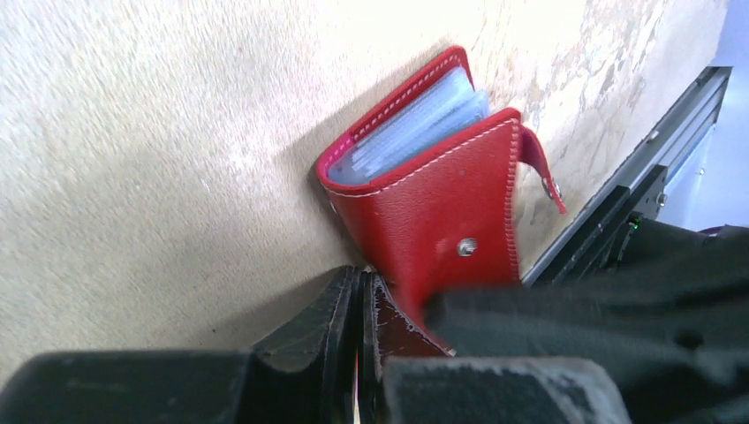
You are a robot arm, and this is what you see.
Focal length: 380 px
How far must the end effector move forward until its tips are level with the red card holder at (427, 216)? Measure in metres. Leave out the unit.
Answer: 0.008
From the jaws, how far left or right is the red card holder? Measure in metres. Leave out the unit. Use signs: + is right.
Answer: 0.024
